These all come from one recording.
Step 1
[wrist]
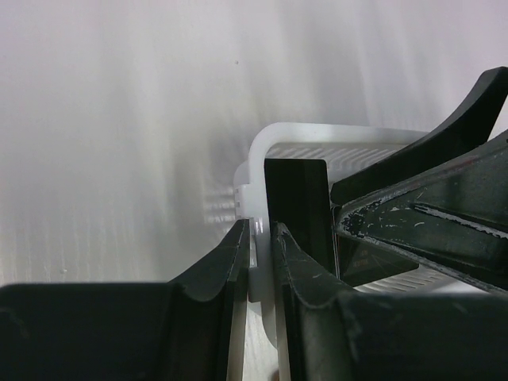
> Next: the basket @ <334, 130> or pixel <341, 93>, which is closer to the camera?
the basket @ <334, 130>
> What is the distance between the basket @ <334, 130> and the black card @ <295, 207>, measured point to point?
approximately 5 centimetres
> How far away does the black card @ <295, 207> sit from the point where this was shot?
approximately 18 centimetres
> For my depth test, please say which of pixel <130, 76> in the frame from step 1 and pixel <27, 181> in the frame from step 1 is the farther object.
pixel <130, 76> in the frame from step 1
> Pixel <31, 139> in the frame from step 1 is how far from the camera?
approximately 13 centimetres
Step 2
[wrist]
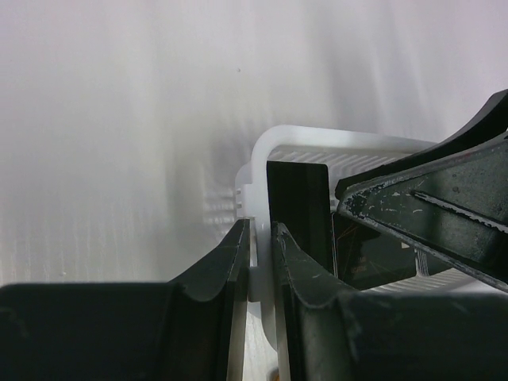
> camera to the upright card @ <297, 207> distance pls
approximately 19 centimetres
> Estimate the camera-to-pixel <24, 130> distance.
approximately 13 centimetres
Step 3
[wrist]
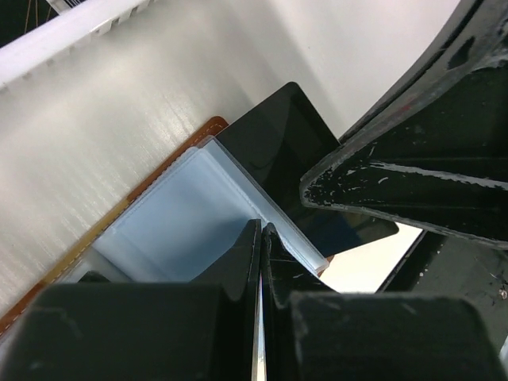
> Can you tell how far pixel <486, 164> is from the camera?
approximately 10 centimetres
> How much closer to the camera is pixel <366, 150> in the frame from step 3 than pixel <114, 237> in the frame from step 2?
3 centimetres
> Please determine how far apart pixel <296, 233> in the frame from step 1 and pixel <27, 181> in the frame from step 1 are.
approximately 13 centimetres
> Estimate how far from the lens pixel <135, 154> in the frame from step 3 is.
approximately 14 centimetres
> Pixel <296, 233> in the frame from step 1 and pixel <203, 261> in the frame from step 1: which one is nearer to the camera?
pixel <203, 261> in the frame from step 1
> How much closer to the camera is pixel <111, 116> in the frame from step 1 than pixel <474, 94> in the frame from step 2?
19 centimetres
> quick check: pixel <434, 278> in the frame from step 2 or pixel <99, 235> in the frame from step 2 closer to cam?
pixel <99, 235> in the frame from step 2
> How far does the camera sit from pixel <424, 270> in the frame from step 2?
approximately 24 centimetres
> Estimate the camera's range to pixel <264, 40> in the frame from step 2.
approximately 21 centimetres
